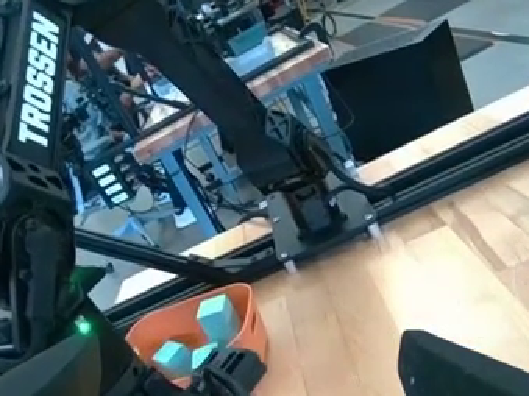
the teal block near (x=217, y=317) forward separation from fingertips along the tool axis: 35 cm
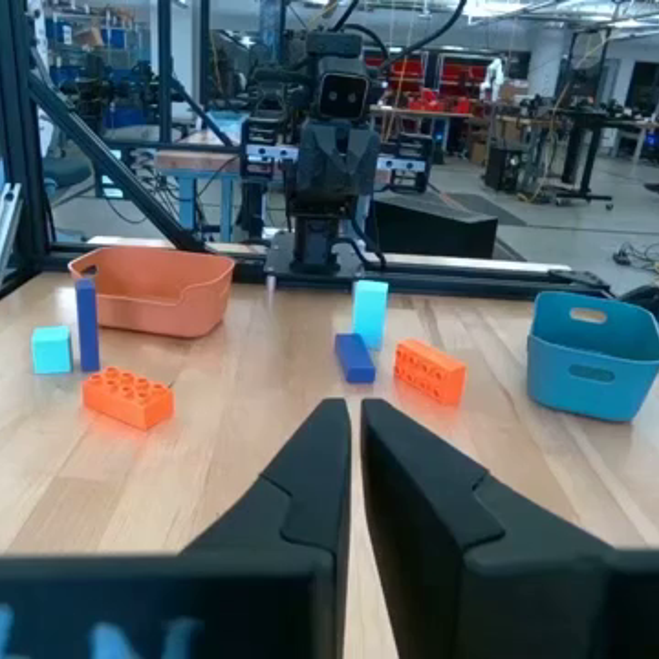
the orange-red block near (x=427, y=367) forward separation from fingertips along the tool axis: 35 cm
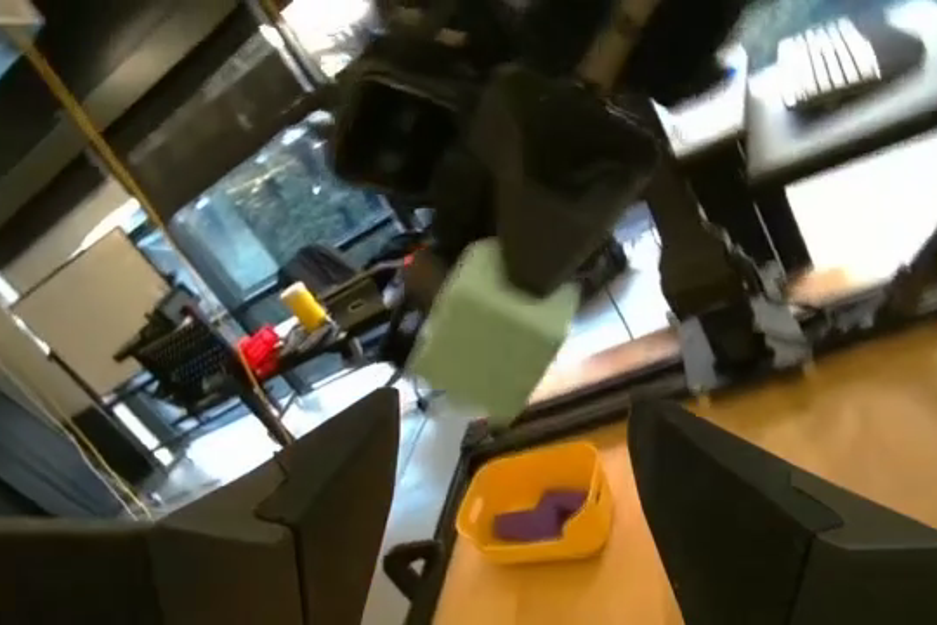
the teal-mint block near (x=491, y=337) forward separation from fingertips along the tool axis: 4 cm
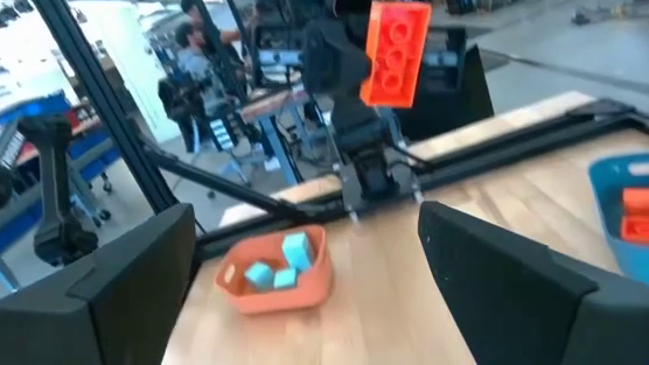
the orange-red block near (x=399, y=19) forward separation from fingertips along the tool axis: 15 cm
